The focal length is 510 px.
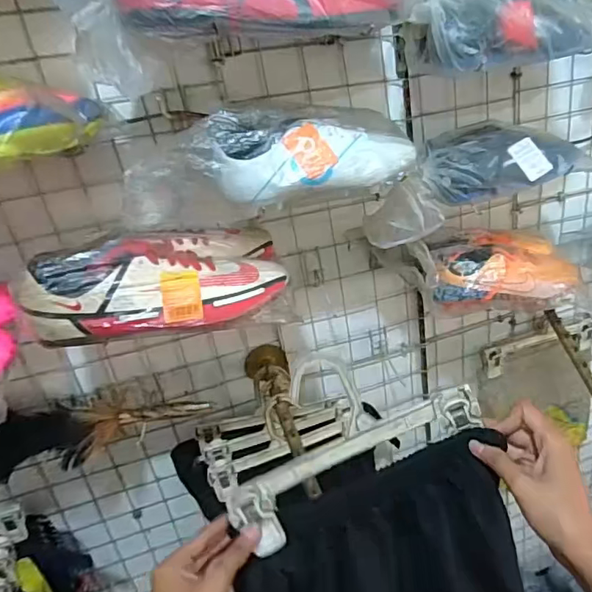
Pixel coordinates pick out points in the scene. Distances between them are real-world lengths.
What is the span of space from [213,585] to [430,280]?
411mm

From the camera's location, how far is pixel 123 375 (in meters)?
0.859

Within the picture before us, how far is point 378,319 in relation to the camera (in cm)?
89.5

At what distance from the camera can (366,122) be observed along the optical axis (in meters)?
0.646

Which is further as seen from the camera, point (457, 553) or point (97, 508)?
point (97, 508)

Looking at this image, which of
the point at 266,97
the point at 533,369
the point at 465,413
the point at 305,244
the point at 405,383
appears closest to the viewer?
the point at 465,413

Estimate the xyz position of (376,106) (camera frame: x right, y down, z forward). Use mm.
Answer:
(120, -280, 717)

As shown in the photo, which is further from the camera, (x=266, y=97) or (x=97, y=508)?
(x=97, y=508)

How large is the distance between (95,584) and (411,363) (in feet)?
2.248

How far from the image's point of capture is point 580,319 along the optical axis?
0.951 metres

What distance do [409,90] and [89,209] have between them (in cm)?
47.2

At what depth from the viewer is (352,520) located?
0.484m

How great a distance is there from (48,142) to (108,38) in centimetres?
11.7

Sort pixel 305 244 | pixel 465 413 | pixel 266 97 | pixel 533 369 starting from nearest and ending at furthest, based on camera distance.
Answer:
pixel 465 413, pixel 266 97, pixel 305 244, pixel 533 369

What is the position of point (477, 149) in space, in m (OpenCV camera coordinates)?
(0.241, -0.193, 0.628)

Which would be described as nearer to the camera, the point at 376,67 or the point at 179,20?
the point at 179,20

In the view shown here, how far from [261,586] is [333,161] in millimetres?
428

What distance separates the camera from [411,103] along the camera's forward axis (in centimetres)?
72.2

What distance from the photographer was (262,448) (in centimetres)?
85.6

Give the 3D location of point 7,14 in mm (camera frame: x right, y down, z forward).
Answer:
(-316, -319, 606)

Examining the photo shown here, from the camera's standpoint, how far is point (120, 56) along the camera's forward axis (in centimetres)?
51.7

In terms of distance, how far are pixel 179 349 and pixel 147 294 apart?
29.1 centimetres

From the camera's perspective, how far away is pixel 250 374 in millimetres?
876
